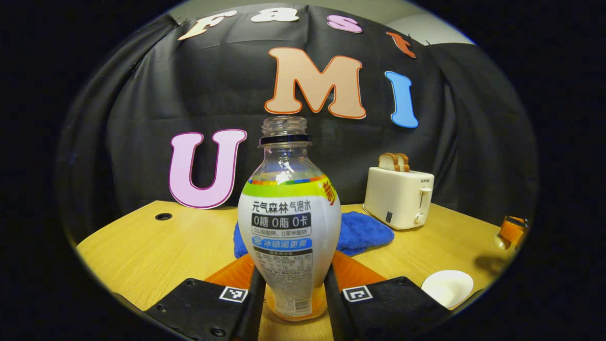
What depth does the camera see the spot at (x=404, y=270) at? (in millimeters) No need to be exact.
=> 171 mm
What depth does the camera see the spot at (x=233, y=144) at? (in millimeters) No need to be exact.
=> 466 mm
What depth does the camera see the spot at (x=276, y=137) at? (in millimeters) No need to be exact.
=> 85 mm
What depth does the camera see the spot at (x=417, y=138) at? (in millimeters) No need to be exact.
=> 557 mm
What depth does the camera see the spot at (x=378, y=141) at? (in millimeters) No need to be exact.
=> 544 mm
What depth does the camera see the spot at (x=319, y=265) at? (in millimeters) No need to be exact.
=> 79 mm
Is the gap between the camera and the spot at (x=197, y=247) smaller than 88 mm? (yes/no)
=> No
